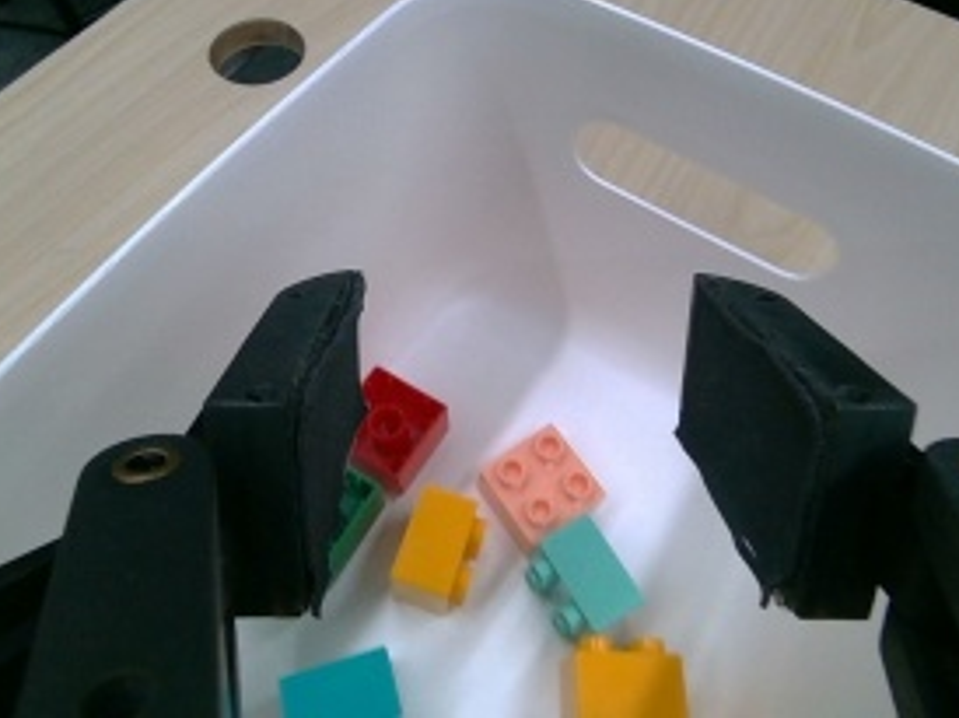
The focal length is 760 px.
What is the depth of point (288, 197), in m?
0.193
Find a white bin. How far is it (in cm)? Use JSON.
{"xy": [407, 176], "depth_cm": 23.8}
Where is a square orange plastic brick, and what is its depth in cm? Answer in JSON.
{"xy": [428, 572], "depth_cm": 22.9}
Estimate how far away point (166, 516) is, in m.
0.063
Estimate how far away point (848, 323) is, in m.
0.227
